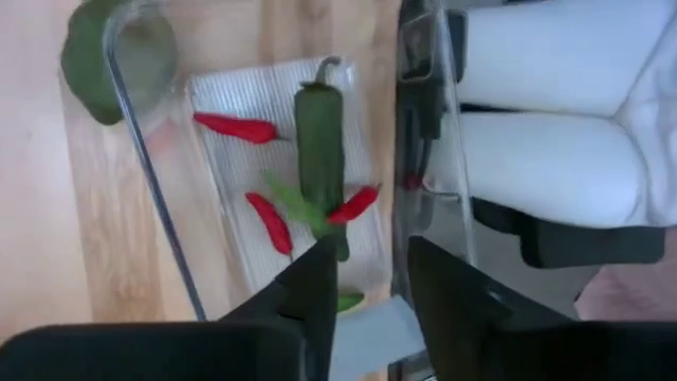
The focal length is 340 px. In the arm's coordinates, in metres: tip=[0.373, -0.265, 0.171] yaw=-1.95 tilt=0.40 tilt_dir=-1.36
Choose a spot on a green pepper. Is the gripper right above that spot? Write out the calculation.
Green pepper: pixel (318, 98)
Where the gripper would land: (286, 193)
Error right in the image ~ 0.019 m
Error up in the image ~ 0.066 m
Image right, in the arm's axes = (cos(yaw), sin(yaw)) = (cos(-1.95), sin(-1.95)) = (-0.370, -0.929)
Image up, in the arm's axes = (-sin(yaw), cos(yaw)) = (0.929, -0.370)
Move = error right * image right + error up * image up = 0.019 * (-0.370, -0.929) + 0.066 * (0.929, -0.370) = (0.054, -0.042) m
Goal = tip + move = (0.373, -0.265) + (0.054, -0.042) = (0.427, -0.307) m
Distance to move = sqrt(0.054**2 + (-0.042)**2) = 0.068 m
Lined up (within 0.02 m)? 0.068 >= 0.02, so no
